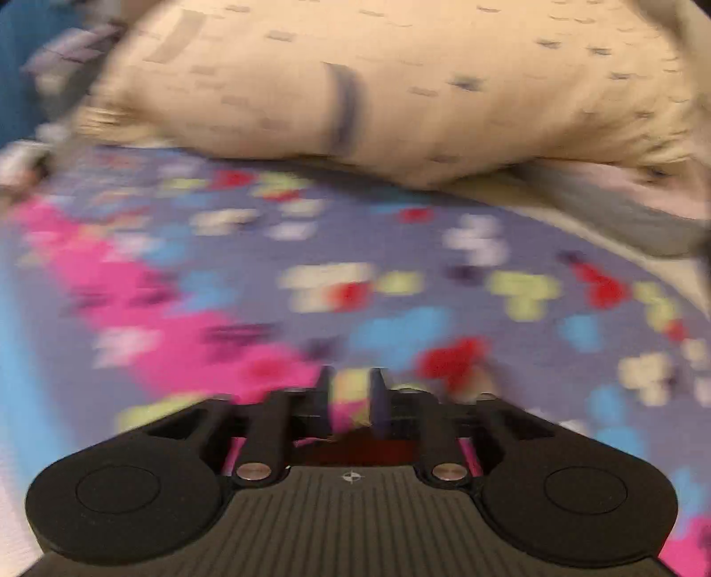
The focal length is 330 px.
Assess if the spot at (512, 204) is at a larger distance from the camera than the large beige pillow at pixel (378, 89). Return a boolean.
true
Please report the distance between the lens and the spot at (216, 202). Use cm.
The depth is 48.7 cm.
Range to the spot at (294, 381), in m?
Somewhere near 0.276 m.
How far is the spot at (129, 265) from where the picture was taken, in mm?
About 405 mm from the camera.
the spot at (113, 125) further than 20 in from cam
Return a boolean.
true
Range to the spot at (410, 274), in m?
0.346 m or so.
